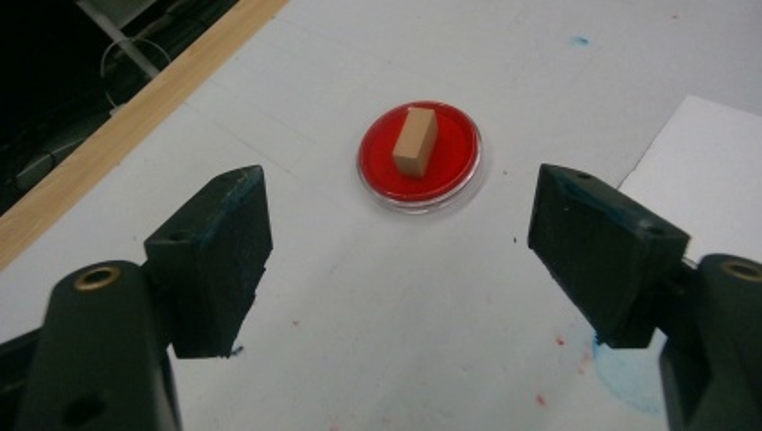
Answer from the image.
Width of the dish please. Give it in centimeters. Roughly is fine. The estimated width of the dish is 8 centimetres.
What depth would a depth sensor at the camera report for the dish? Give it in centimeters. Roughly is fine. The camera depth at the dish is 24 centimetres.
